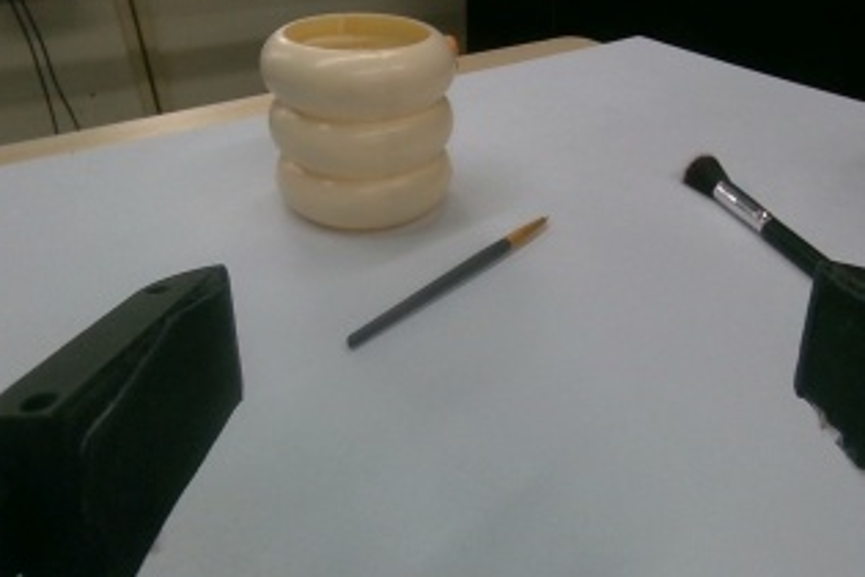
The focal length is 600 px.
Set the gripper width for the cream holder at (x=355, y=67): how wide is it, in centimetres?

9.6 cm

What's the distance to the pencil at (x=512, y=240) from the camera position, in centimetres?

32.4 cm

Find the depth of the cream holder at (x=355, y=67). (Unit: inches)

11.1 in

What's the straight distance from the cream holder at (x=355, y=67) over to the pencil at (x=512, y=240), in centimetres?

12.0 cm

